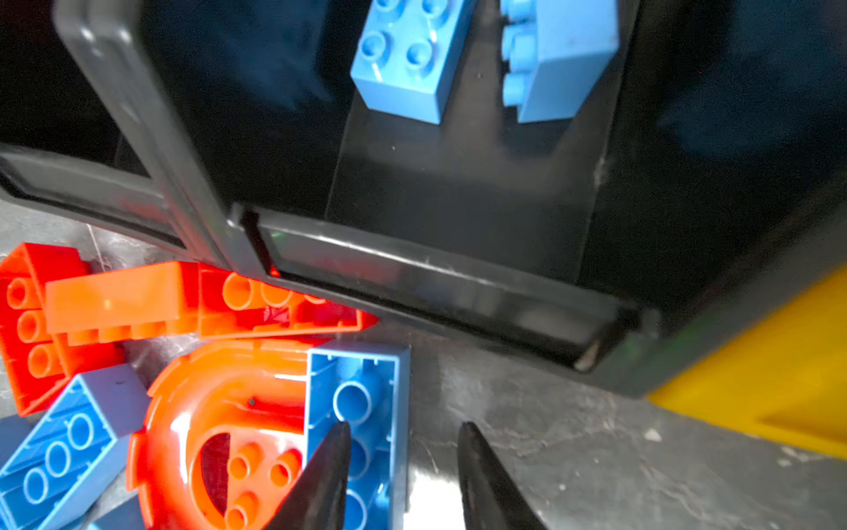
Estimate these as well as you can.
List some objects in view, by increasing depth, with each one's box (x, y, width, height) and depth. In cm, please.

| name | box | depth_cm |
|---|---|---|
| blue toy brick | [501, 0, 118, 123] | 7.9 |
| blue toy brick | [351, 0, 125, 124] | 9.4 |
| blue toy brick | [306, 342, 104, 188] | 9.7 |
| orange toy brick | [45, 261, 153, 84] | 10.5 |
| orange toy brick | [199, 265, 179, 75] | 10.8 |
| orange curved toy piece | [127, 339, 192, 191] | 12.0 |

